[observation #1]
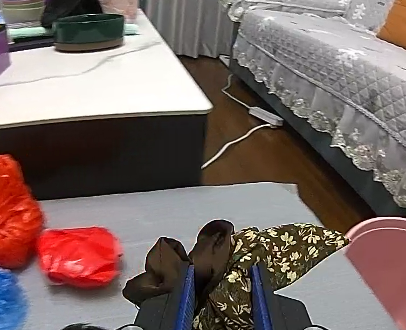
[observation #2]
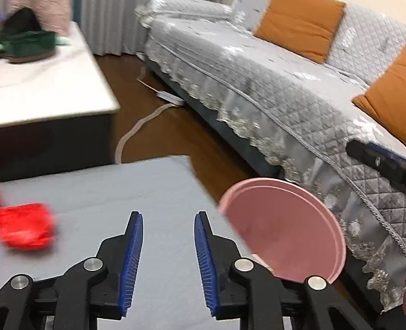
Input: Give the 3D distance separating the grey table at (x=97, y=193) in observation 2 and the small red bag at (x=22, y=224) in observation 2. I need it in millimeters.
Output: About 121 mm
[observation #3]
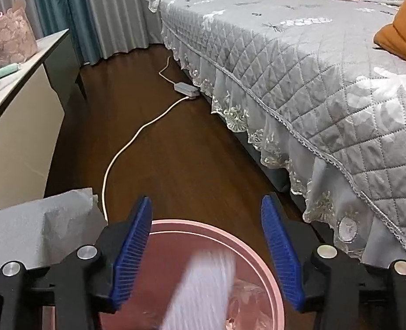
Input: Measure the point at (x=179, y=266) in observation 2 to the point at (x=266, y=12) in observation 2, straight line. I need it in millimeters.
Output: About 1529 mm
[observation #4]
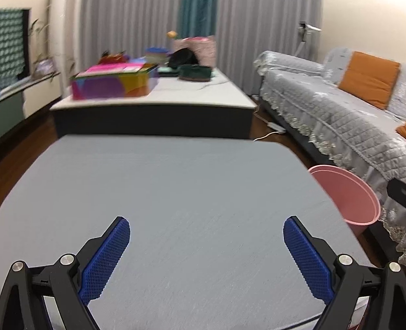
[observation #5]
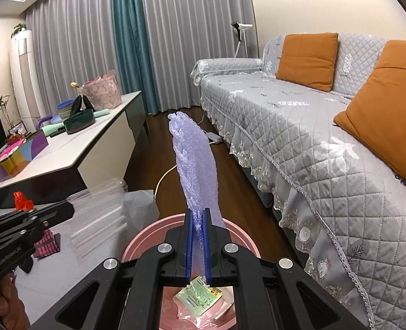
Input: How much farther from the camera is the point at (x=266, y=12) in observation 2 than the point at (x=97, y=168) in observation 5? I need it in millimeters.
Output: 822 mm
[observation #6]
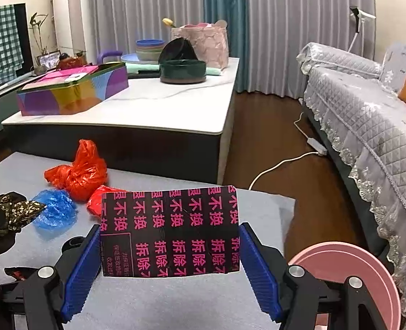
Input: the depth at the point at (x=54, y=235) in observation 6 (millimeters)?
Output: About 269 mm
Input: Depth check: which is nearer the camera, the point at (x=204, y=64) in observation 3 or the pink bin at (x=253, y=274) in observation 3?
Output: The pink bin at (x=253, y=274) in observation 3
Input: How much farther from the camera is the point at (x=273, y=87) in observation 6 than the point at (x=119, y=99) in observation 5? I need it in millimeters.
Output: 1173 mm
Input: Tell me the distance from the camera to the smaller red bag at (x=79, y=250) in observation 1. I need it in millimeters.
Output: About 260 mm
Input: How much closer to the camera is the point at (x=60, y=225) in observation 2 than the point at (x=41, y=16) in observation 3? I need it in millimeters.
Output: 1267 mm
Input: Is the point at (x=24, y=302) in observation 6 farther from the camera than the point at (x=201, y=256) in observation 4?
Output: No
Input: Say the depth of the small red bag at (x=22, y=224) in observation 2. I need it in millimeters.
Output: About 214 mm
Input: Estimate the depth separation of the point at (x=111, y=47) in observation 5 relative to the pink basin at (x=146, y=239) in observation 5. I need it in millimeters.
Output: About 1218 mm
